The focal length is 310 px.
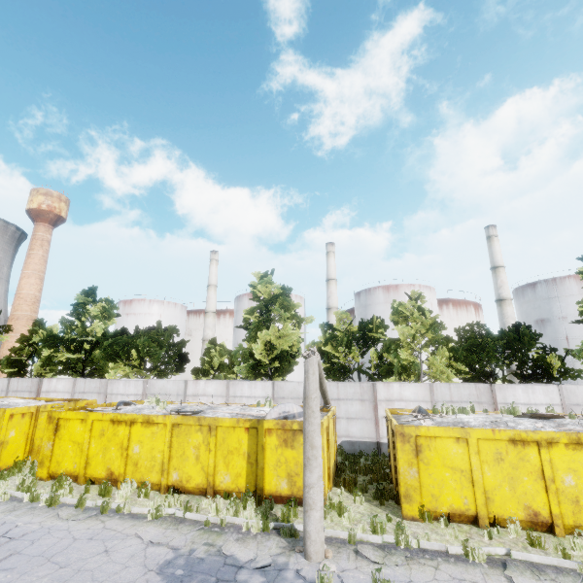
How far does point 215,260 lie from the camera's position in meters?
55.6

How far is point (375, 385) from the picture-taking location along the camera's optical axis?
17.2 m

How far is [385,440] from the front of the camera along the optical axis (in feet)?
54.5

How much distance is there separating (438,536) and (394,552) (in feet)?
5.64

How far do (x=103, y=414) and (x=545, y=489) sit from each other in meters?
15.2

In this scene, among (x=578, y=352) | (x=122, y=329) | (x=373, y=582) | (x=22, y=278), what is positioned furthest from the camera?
(x=22, y=278)

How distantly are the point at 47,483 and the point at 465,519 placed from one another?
589 inches

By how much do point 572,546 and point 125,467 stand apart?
45.3 ft

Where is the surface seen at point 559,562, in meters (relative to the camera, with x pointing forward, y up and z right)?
(7.34, -6.21, 6.12)

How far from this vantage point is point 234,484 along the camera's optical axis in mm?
10772

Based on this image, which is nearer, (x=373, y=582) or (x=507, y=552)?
(x=373, y=582)

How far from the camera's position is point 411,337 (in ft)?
63.0

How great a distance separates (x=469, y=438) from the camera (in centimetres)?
961

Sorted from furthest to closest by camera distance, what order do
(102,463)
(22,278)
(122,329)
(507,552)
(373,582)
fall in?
(22,278) → (122,329) → (102,463) → (507,552) → (373,582)

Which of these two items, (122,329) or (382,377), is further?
(122,329)

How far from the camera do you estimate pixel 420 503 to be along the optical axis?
9475 millimetres

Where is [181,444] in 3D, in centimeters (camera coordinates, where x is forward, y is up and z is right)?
(1151, -570, -411)

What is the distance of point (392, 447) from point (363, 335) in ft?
38.5

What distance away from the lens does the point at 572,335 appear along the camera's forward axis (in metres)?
42.2

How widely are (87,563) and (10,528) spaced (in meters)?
3.47

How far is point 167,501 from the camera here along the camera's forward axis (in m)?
9.86

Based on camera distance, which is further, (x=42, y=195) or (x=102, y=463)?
(x=42, y=195)

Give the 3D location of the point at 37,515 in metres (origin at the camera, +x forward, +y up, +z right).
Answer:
(9.40, -6.86, -7.78)
